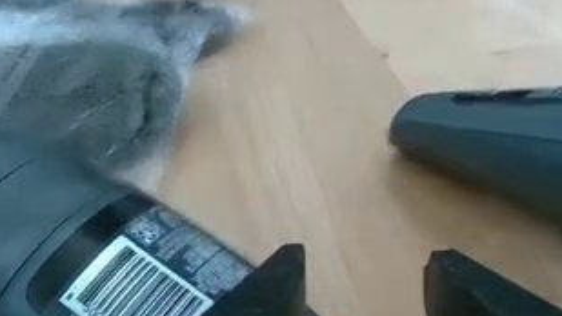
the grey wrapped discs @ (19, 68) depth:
21.2 cm
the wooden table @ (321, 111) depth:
21.6 cm
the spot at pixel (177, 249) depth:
11.4 cm
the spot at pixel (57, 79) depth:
20.9 cm
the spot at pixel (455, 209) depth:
16.6 cm
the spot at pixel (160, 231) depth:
11.7 cm
